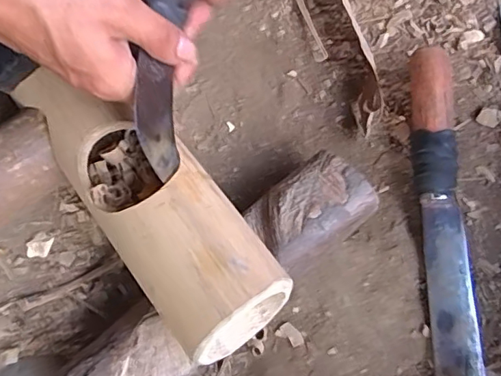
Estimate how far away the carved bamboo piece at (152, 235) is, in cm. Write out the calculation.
Edges: (37, 68), (242, 346)
Actual size: about 24.2 cm
Apparent size = sqrt((242 - 37)^2 + (346 - 68)^2) = 345 px
Focal length: about 510 px
Depth = focal length * actual size / apparent size = 510 * 24.2 / 345 = 35.8 cm
